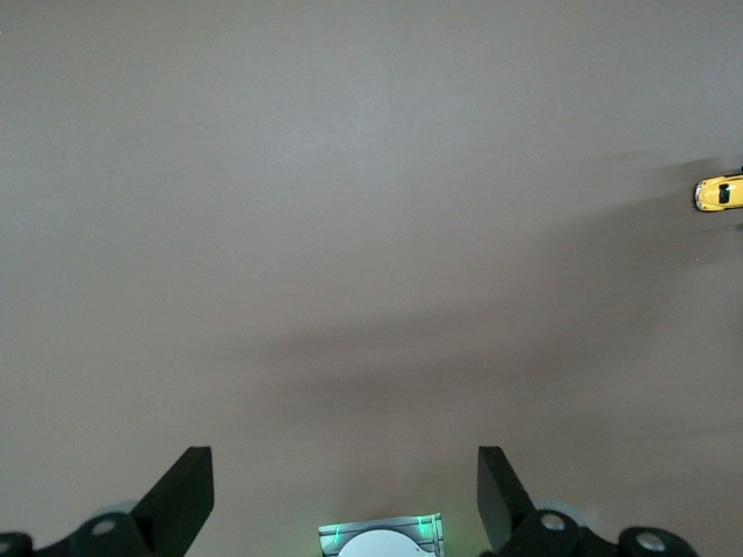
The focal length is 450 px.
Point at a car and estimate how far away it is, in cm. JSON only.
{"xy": [718, 192], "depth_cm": 59.6}
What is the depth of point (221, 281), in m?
0.637
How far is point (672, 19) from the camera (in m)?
0.585
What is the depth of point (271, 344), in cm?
65.4
